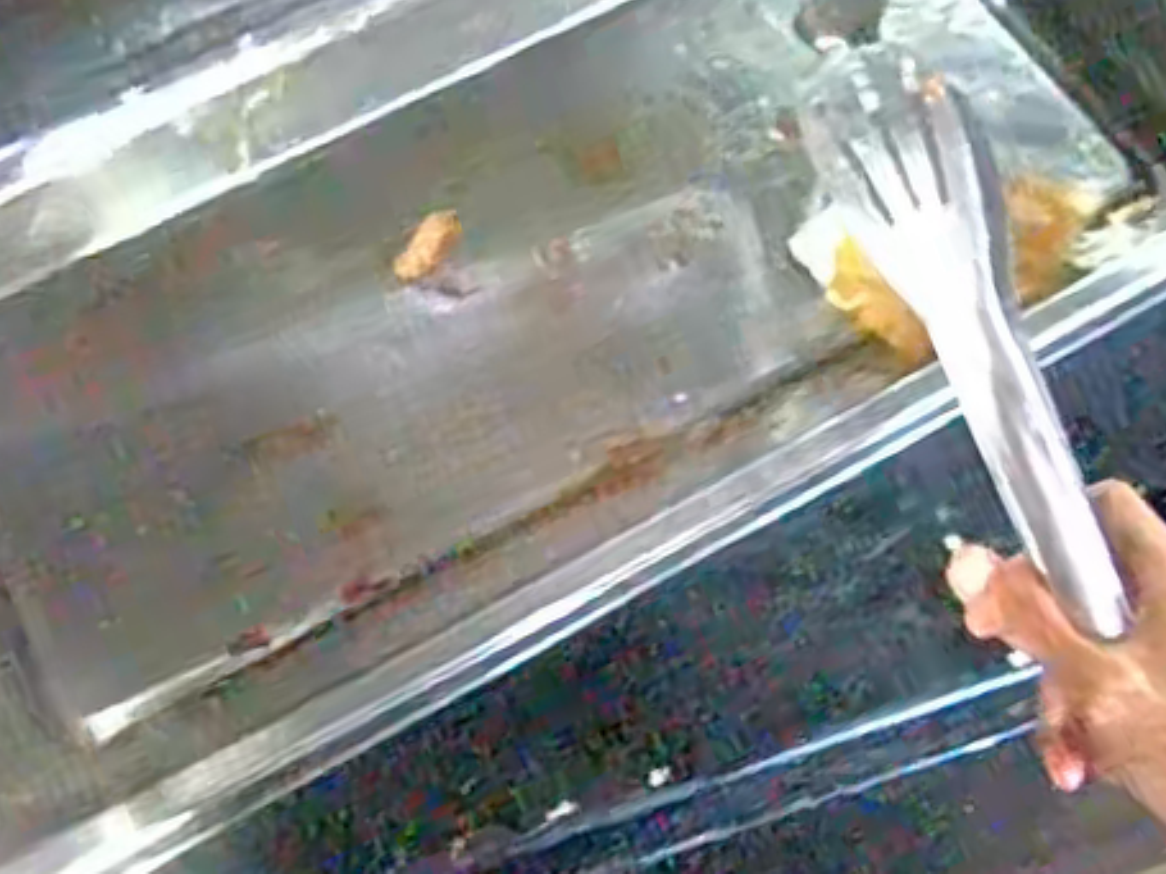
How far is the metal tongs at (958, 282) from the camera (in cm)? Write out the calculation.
Edge pixels: (818, 67), (1129, 623)
True size ≈ 18.7 cm
Size in the image = √((1129 - 818)² + (623 - 67)²) = 637 px
Focal length ≈ 1450 px
Distance = focal length × true size / size in the image = 1450 × 18.7 / 637 = 42.6 cm
